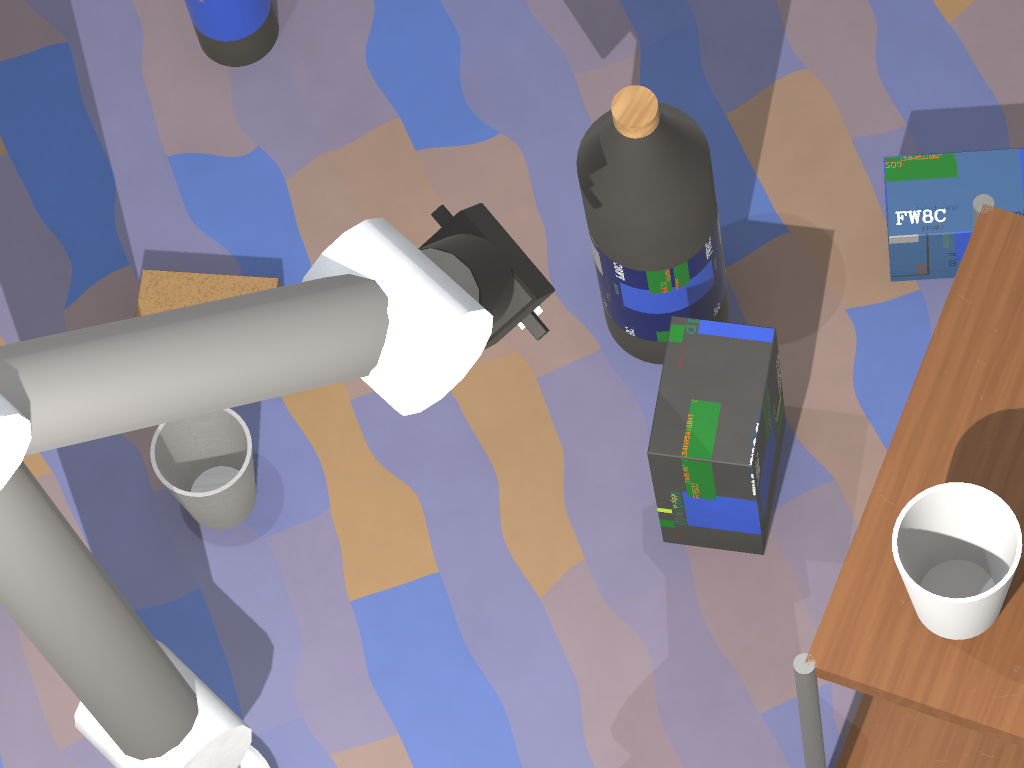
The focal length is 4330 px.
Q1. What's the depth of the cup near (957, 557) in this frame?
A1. roughly 263 cm

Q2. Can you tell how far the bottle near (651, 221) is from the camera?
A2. roughly 282 cm

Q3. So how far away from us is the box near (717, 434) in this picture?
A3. roughly 283 cm

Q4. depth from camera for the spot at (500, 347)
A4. roughly 305 cm

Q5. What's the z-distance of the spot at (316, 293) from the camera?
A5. roughly 239 cm

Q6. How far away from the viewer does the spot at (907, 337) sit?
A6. roughly 302 cm

